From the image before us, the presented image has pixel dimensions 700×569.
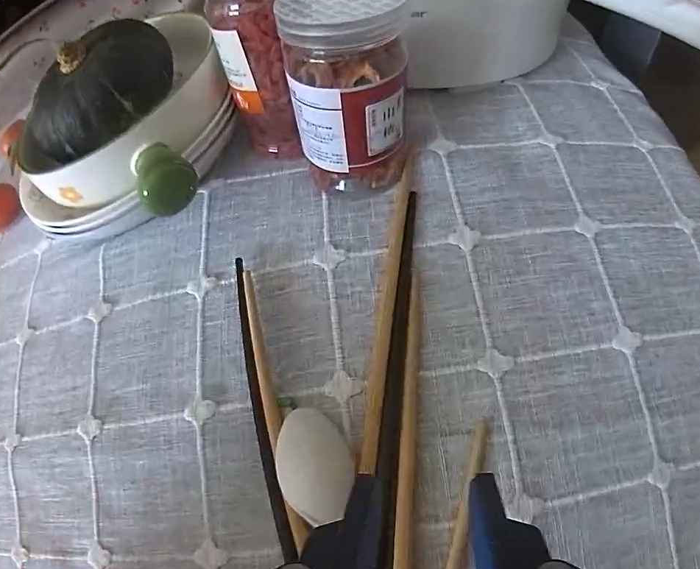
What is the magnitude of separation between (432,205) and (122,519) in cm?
23.9

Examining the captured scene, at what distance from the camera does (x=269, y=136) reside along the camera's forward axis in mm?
269

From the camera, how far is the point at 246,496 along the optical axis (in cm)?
18.8

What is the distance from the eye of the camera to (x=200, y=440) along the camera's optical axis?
0.204 metres

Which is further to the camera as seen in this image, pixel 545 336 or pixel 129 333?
pixel 129 333

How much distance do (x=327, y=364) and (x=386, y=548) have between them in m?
0.090

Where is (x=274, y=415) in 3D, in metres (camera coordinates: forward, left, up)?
(0.196, 0.035, -0.058)

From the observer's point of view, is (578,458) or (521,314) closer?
(578,458)

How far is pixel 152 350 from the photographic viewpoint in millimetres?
231

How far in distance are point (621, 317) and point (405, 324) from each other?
11.4 centimetres

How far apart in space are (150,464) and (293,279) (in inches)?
4.80

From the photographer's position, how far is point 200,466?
0.198 m

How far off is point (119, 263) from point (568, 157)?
290 millimetres

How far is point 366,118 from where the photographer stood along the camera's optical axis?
20.9cm

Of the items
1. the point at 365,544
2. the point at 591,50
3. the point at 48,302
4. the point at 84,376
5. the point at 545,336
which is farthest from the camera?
the point at 591,50

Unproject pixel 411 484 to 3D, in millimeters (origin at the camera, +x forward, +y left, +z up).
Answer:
(177, -25, -85)

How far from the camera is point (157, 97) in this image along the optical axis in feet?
0.778

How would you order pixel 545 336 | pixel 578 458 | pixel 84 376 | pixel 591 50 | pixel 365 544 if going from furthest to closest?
pixel 591 50 → pixel 84 376 → pixel 545 336 → pixel 578 458 → pixel 365 544

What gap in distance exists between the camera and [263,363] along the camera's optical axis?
0.210m

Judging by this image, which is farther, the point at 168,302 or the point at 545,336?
the point at 168,302

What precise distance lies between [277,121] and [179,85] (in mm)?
66

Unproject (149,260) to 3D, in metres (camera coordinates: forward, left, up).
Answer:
(0.260, 0.123, 0.019)

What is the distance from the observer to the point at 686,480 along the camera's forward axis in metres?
0.157
